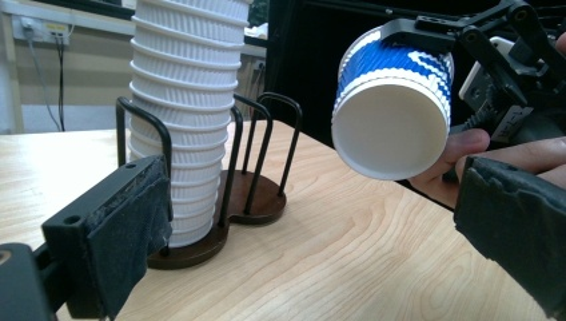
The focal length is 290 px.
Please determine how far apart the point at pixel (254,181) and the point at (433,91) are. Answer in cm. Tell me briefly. I'd say 20.6 centimeters.
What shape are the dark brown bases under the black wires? They are round, flat discs.
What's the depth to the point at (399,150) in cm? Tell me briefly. It's 14.6 centimeters away.
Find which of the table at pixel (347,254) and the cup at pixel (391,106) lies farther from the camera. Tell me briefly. That's the table.
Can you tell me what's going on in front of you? I'm looking at a light wooden table with a tall stack of white ribbed cups standing in a dark holder with black wire sides. On the right, a hand and a black mechanical device are near a blue and white cup that is tilted so its base faces me. Behind the table there is a pale wall with a socket and cables.
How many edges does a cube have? A cube has twelve edges.
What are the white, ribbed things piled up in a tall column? Stacked disposable cups
